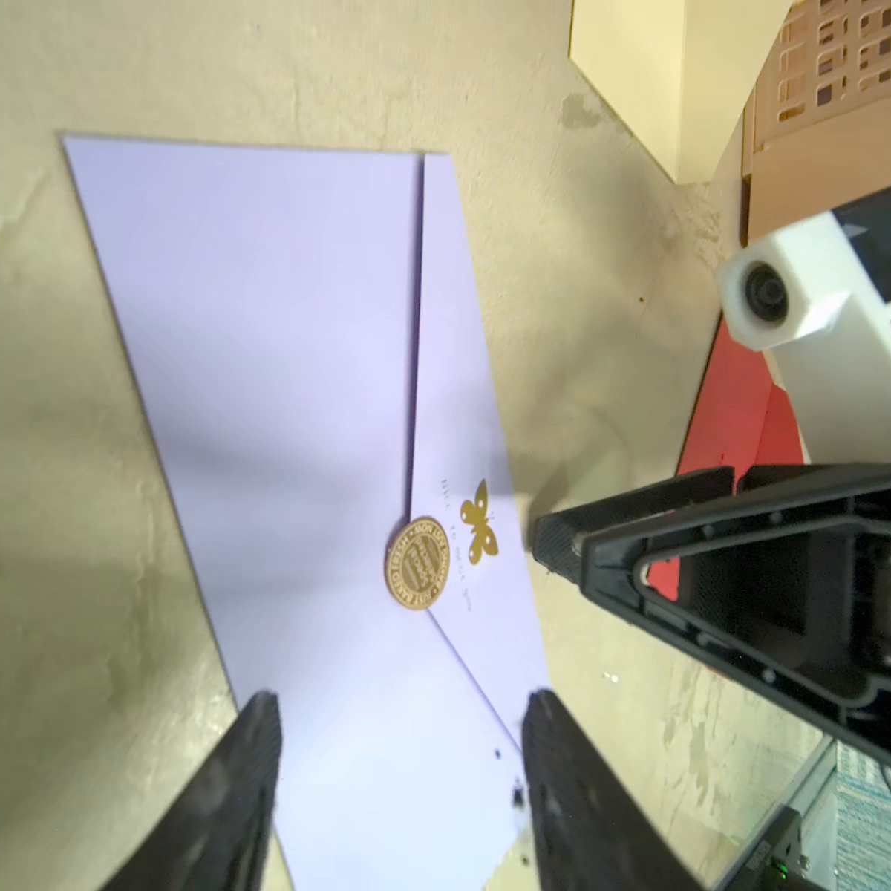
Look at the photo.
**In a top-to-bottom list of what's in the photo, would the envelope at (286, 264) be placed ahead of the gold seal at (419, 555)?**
yes

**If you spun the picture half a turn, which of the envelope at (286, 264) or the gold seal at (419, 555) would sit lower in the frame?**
the envelope

